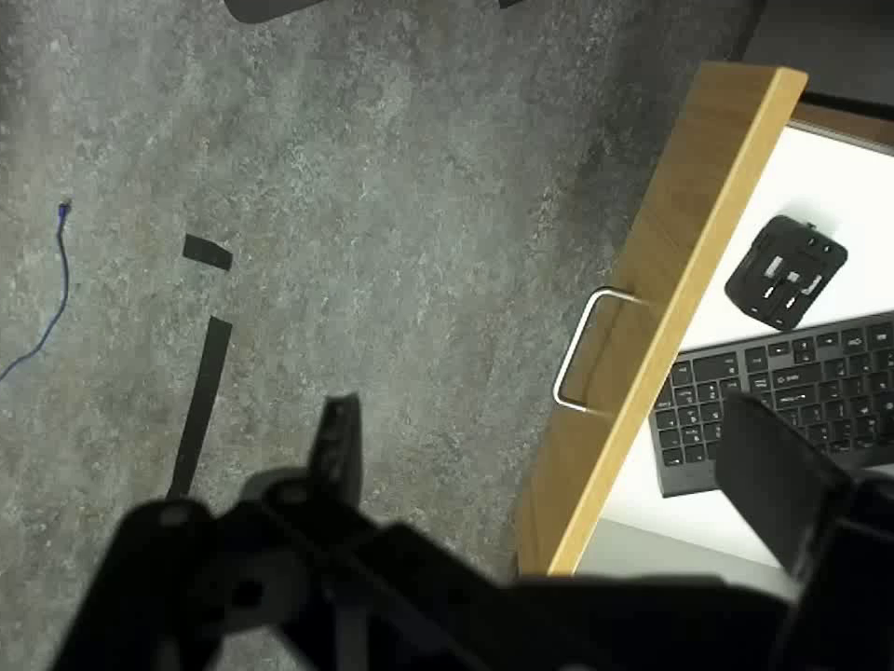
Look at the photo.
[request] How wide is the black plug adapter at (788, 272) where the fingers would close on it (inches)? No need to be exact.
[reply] 2 inches
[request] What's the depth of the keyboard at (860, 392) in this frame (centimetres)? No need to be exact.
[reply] 56 centimetres
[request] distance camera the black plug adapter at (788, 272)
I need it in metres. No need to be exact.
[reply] 0.51 metres
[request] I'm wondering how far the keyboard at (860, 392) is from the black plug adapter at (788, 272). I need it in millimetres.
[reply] 136 millimetres
